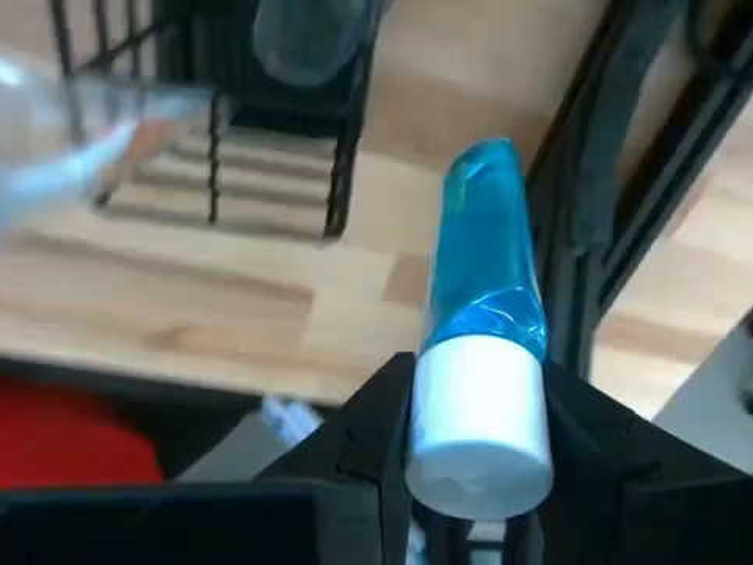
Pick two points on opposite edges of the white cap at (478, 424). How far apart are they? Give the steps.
Real size ≈ 2.8 cm
Endpoints: (478, 336), (478, 520)
Size in the image = 520 − 336 = 184 px
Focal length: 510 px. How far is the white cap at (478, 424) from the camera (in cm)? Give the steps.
Distance = focal length × real size ÷ size in the image = 510 × 2.8 ÷ 184 = 7.8 cm
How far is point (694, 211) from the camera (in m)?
0.278
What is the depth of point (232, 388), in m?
0.328
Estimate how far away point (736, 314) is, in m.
0.329
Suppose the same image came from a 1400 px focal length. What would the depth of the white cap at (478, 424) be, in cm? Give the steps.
Distance = focal length × real size ÷ size in the image = 1400 × 2.8 ÷ 184 = 21.3 cm
